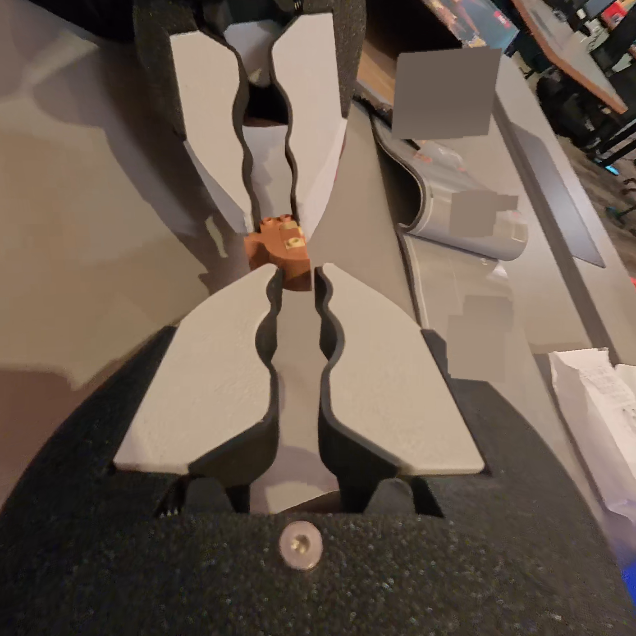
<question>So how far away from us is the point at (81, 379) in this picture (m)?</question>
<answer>0.152</answer>
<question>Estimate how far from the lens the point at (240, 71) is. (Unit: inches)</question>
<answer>5.6</answer>
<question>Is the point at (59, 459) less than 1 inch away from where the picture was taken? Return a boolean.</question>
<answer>False</answer>
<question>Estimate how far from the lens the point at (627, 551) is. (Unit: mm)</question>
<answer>292</answer>
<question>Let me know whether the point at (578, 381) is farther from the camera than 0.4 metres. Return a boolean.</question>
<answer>False</answer>
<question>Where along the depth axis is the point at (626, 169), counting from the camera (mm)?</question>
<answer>4585</answer>
